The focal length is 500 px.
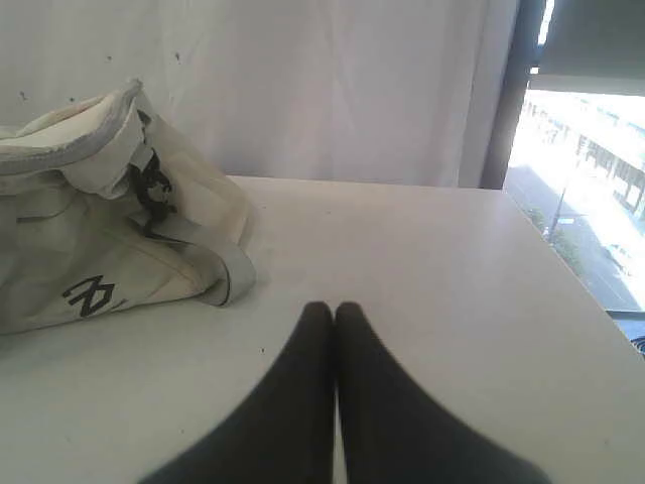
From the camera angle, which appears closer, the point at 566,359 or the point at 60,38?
the point at 566,359

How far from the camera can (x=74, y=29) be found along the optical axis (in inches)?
26.97

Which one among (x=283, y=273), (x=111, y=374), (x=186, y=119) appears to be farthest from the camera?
(x=186, y=119)

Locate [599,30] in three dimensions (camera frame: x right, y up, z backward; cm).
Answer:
(46.6, 31.7, -84.0)

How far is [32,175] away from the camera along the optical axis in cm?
36.7

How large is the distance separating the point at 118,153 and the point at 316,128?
1.264ft

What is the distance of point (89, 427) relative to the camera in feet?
1.13

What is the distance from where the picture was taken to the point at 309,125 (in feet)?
2.45

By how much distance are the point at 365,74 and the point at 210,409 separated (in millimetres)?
511

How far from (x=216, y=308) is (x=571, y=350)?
32.5 centimetres

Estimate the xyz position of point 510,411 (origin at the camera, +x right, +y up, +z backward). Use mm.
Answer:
(144, -146, -382)

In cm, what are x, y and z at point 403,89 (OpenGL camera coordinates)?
(11.9, 18.9, -72.2)

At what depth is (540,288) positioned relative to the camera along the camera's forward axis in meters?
0.54

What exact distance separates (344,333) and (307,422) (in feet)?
0.10

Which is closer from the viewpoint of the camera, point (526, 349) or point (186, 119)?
point (526, 349)

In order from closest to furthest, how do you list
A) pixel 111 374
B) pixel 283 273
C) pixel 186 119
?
pixel 111 374 → pixel 283 273 → pixel 186 119

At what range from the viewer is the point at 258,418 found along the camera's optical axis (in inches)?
2.84

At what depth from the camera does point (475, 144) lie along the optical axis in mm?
791

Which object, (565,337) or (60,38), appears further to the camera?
(60,38)

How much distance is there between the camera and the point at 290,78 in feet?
2.34

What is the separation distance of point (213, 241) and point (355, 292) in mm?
152

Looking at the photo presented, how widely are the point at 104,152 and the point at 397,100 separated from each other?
455 mm

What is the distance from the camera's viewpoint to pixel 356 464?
0.200 ft
